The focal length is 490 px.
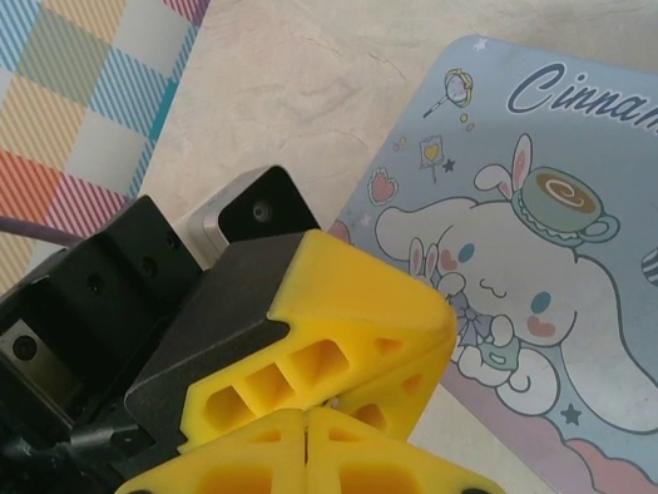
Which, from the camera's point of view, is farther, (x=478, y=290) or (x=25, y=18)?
(x=25, y=18)

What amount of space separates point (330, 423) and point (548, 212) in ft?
0.43

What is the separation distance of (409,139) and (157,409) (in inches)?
6.79

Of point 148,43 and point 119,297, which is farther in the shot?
point 148,43

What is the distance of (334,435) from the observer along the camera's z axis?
0.265 ft

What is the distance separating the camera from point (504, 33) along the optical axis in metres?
0.31

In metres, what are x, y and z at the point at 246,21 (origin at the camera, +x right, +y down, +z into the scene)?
(-0.092, -0.250, 0.542)

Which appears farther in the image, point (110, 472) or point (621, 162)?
point (621, 162)

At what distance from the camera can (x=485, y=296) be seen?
187mm

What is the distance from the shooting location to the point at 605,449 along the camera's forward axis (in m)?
0.15

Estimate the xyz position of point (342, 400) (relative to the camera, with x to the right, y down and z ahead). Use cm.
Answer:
(0.3, 3.3, 10.5)

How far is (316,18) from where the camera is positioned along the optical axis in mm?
449

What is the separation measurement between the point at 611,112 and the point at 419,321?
122mm

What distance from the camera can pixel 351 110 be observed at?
1.251 ft

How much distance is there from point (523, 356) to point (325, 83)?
30.6 centimetres

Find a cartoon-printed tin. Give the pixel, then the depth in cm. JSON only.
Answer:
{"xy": [529, 262], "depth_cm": 17.9}

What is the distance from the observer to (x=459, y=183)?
0.682 feet

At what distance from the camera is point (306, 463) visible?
0.07 metres
